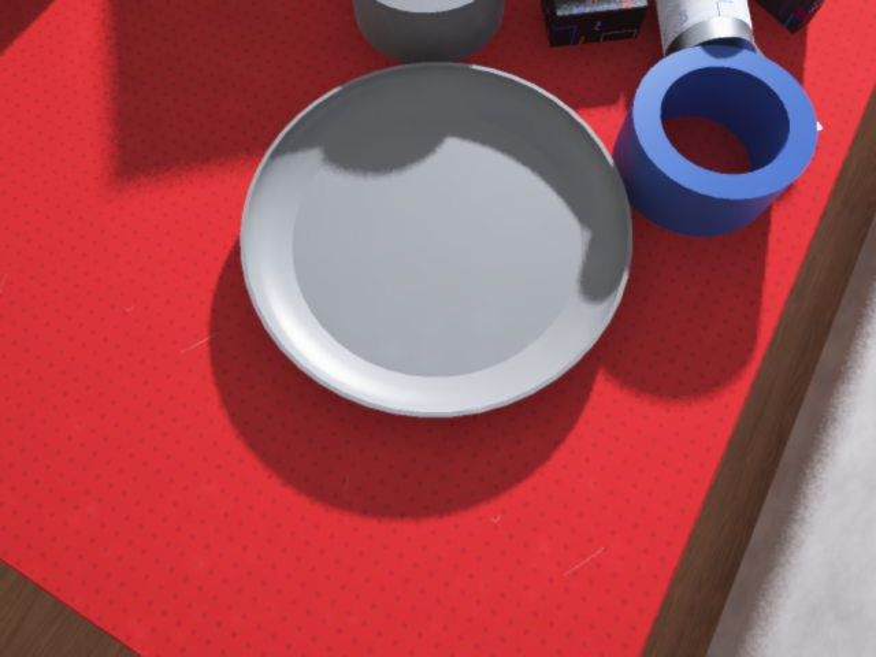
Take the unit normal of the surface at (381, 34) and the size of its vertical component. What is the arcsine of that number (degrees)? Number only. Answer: 0
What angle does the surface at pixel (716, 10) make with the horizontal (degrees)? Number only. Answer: 9
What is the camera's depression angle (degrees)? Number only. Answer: 72
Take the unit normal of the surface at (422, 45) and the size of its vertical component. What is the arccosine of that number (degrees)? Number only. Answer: 90
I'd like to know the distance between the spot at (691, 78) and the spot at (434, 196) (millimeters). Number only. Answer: 177
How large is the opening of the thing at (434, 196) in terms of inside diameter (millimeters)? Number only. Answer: 234
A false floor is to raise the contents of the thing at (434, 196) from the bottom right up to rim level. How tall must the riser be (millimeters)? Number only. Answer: 19
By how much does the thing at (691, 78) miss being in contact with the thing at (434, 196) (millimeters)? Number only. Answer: 7
